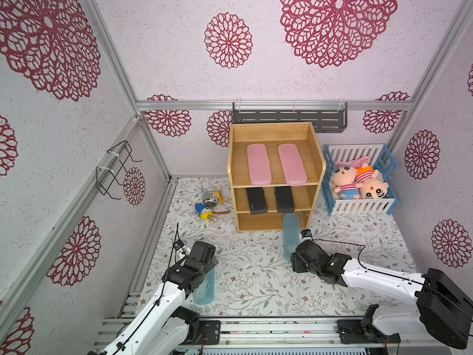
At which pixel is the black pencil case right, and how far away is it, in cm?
(285, 192), 92.5 cm
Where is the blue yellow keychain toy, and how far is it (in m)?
(206, 214), 1.028 m
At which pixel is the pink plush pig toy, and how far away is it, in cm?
(343, 174), 103.5 cm
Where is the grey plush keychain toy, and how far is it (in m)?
(209, 201), 1.055 m
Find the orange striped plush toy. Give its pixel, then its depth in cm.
(371, 185), 101.0 cm
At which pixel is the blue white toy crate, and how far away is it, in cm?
(382, 160), 115.4 cm
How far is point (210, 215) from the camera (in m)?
1.045
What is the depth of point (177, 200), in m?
1.137
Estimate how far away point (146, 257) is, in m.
0.956
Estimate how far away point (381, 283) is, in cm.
51.0
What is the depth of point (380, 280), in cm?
51.1
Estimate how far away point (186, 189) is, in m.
1.180
